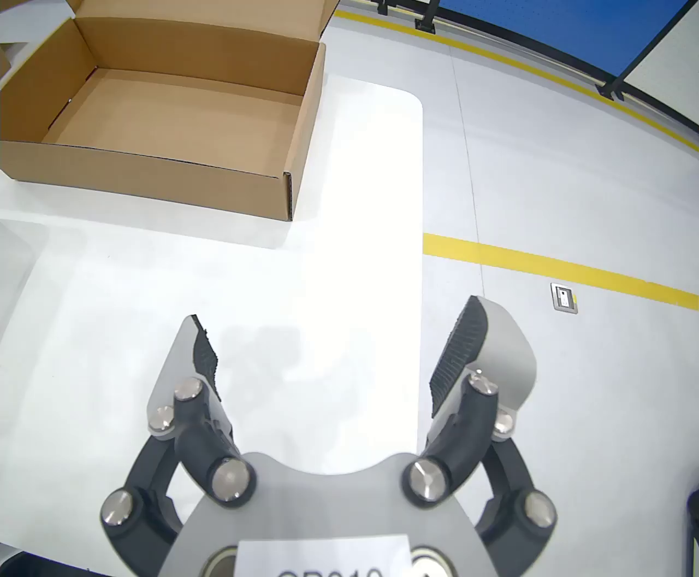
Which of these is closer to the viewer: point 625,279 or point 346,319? point 346,319
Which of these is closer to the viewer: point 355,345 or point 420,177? point 355,345
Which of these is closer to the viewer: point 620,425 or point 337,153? point 337,153
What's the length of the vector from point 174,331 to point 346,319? 155 millimetres
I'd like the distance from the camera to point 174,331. 232 millimetres
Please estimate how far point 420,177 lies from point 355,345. 223 millimetres
